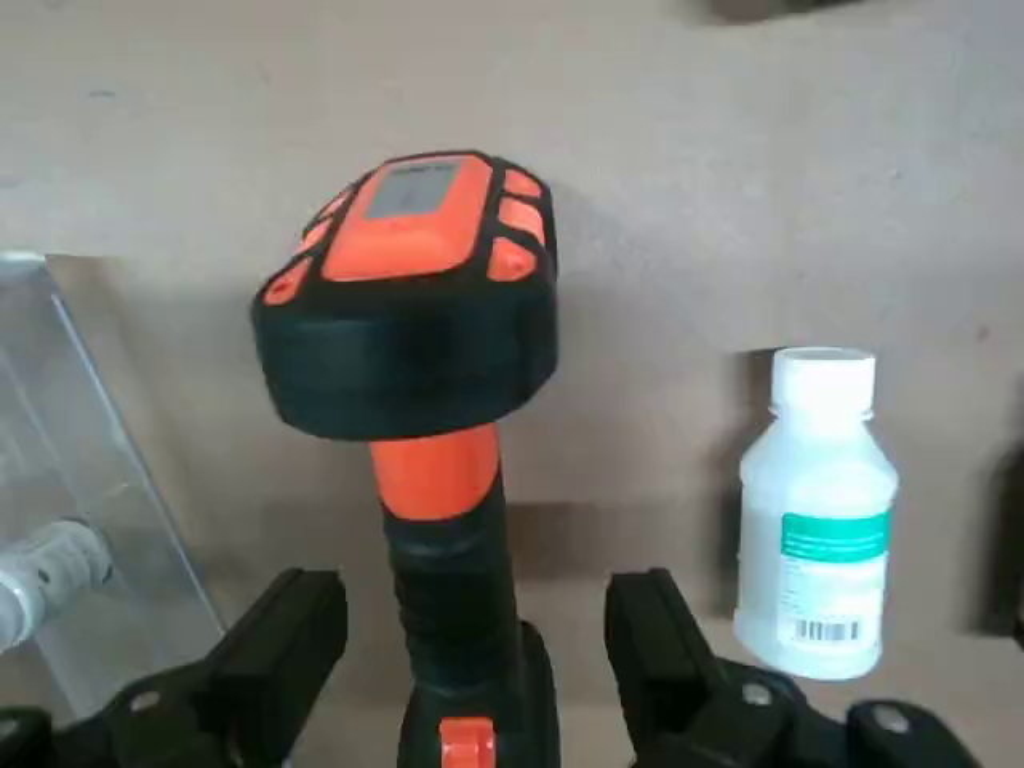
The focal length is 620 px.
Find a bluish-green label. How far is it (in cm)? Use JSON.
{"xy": [823, 540], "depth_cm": 18.2}
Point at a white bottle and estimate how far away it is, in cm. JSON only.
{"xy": [820, 480], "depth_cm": 18.2}
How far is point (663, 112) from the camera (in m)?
0.20
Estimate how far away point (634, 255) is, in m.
0.21
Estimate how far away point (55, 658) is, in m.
0.25
